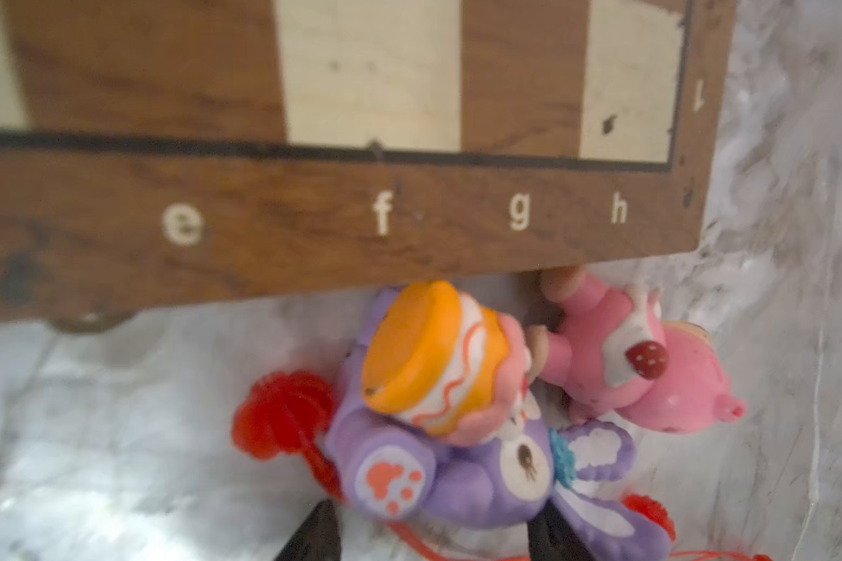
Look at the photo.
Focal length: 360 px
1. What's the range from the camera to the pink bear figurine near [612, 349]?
3.6 inches
